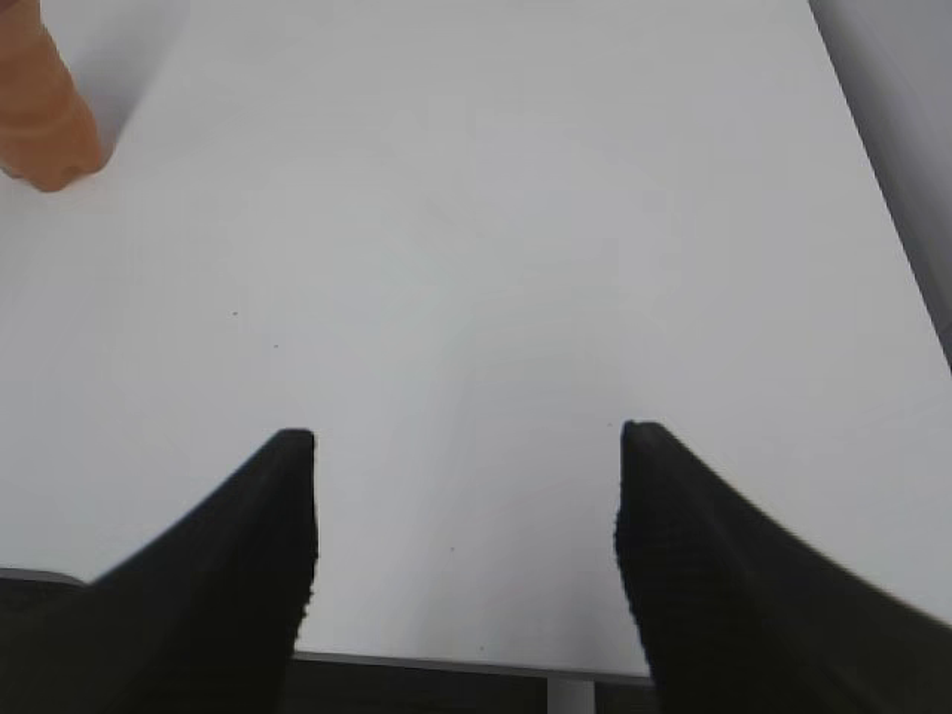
Question: Is the bottle at [51, 145] left or right of the robot hand?
Answer: left

